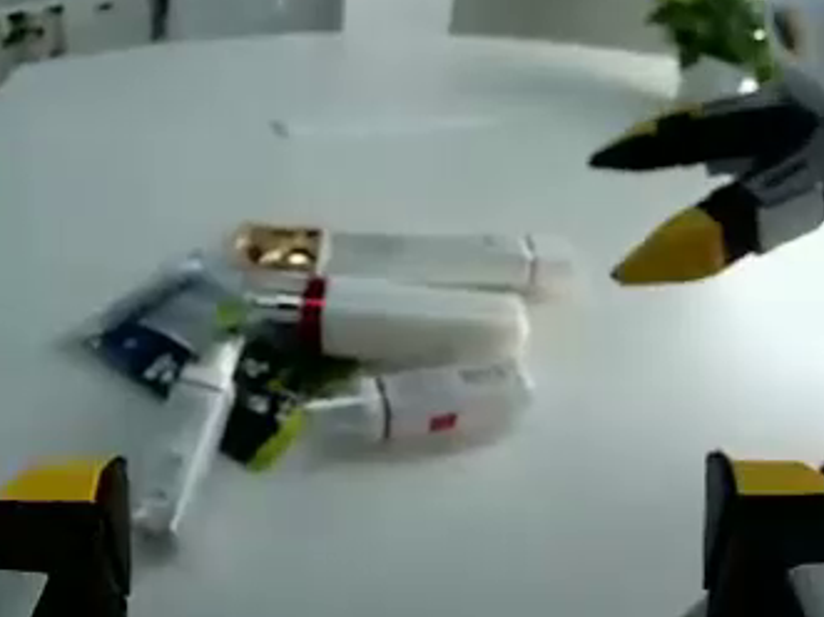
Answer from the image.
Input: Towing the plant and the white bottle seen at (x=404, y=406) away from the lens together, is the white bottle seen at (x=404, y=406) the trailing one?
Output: yes
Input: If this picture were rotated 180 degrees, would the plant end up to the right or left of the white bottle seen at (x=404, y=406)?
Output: left
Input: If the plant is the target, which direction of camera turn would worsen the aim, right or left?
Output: left
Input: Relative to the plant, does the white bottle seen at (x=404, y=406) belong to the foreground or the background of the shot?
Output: the foreground
